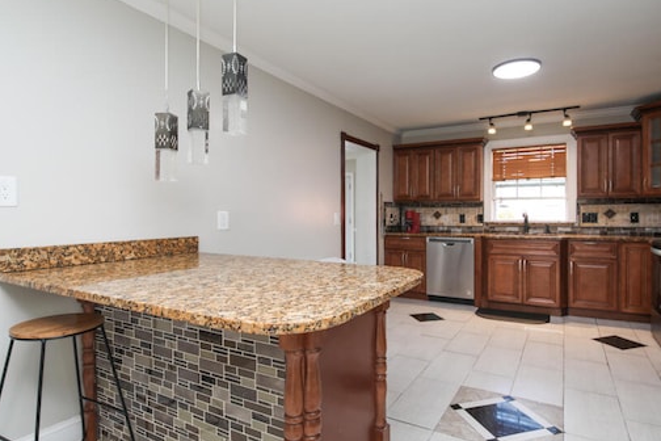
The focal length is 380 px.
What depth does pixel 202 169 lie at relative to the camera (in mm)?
2587

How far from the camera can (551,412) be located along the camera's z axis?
2122 millimetres

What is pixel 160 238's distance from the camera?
2345mm

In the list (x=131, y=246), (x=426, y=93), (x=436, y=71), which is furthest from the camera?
(x=426, y=93)

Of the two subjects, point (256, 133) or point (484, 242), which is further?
point (484, 242)

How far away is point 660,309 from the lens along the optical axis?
3158mm

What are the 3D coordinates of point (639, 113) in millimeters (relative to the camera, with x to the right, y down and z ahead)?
(3236, -1121, 3782)

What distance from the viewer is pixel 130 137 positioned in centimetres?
220

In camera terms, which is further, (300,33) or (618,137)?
(618,137)

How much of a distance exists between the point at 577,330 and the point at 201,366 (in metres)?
3.66

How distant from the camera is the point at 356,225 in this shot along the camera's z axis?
17.0 feet

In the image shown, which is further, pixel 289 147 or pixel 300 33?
pixel 289 147

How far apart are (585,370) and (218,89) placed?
10.9ft

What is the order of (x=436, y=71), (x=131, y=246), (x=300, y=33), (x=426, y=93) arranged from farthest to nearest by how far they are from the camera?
(x=426, y=93)
(x=436, y=71)
(x=300, y=33)
(x=131, y=246)

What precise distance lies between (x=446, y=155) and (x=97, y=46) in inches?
161

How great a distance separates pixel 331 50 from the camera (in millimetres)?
2851

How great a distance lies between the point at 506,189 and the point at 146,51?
14.4 ft

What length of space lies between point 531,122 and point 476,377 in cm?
350

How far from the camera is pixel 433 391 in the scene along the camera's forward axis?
243 centimetres

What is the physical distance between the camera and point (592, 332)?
355 centimetres

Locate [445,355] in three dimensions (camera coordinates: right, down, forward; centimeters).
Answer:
(93, 108, 303)

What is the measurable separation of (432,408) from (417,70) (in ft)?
8.45

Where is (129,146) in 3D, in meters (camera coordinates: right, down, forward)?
(-1.11, -0.41, 2.20)
